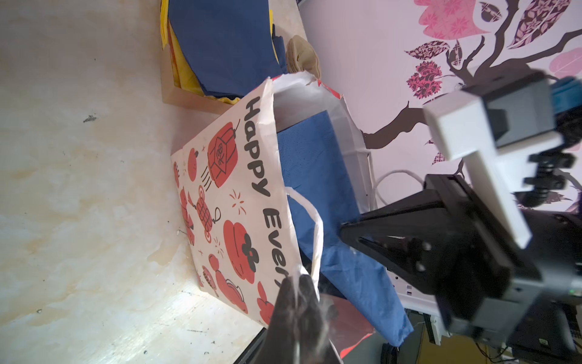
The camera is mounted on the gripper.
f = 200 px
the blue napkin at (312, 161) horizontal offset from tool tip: 1.8 centimetres right
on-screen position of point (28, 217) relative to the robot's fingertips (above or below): above
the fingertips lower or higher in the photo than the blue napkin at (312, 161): lower
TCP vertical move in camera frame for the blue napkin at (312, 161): up
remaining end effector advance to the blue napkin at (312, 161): 10.1 centimetres
